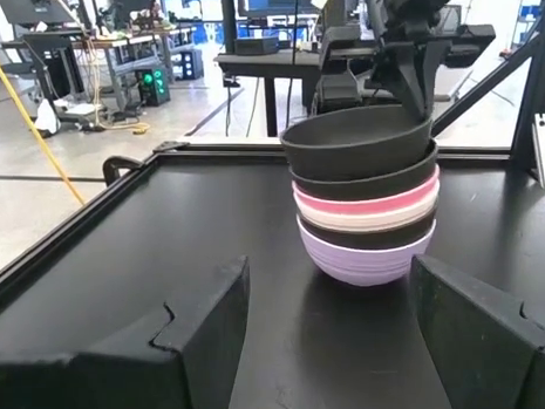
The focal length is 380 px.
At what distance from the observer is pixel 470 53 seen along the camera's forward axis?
0.402 metres

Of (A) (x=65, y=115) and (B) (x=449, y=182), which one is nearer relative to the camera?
(B) (x=449, y=182)

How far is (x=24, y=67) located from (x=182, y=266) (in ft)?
18.058

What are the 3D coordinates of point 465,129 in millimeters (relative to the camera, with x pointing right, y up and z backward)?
(1698, 659, -3221)

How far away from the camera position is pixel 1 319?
42.6 centimetres

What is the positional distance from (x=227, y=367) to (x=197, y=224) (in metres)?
0.510

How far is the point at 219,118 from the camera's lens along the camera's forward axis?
14.488ft

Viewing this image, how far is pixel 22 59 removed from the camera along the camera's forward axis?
15.778 feet

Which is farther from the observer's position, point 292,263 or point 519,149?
point 519,149

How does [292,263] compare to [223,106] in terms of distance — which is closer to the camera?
[292,263]

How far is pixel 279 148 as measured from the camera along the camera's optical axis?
831 mm

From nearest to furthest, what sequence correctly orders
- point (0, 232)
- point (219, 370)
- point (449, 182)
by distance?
1. point (219, 370)
2. point (449, 182)
3. point (0, 232)

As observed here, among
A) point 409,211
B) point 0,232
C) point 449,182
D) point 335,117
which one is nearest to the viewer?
point 409,211

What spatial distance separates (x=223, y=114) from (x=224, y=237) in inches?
164.22

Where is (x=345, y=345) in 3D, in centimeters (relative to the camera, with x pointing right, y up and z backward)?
(7.0, -13.5, -35.7)

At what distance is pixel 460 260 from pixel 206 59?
6260 millimetres

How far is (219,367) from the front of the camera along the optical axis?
0.254 ft

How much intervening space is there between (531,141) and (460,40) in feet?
1.319

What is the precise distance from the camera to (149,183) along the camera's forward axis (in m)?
0.734

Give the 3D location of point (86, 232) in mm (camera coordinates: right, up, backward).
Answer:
(-278, -42, -584)

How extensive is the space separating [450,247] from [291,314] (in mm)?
239

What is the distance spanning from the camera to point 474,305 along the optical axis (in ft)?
0.234

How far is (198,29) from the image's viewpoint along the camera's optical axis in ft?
19.251
